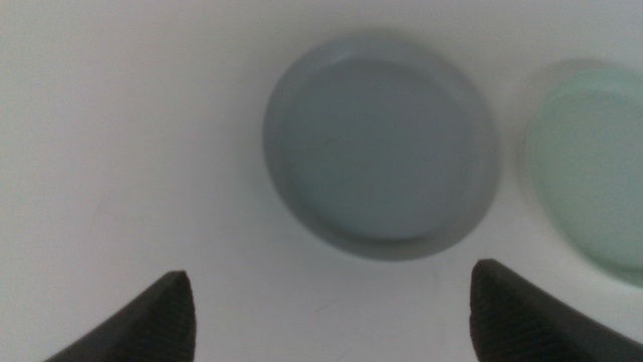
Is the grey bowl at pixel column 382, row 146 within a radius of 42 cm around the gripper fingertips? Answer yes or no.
yes
